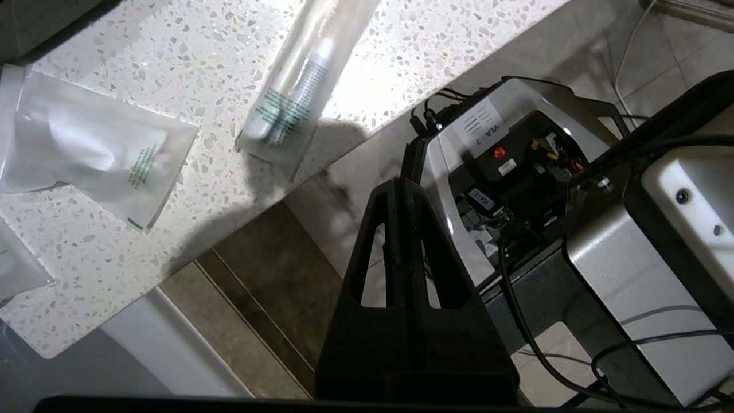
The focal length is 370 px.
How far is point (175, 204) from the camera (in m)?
0.218
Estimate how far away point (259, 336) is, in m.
0.523
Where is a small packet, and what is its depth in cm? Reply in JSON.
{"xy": [332, 20], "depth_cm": 19.6}
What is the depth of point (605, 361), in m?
0.262
